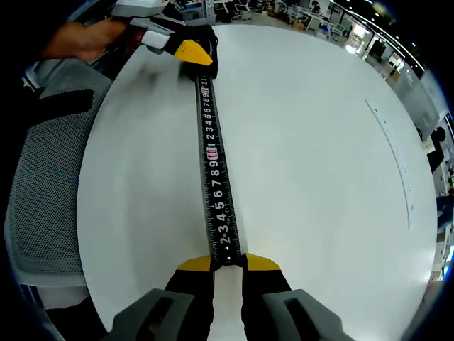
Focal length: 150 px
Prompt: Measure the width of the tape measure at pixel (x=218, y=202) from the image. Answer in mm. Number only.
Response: 22

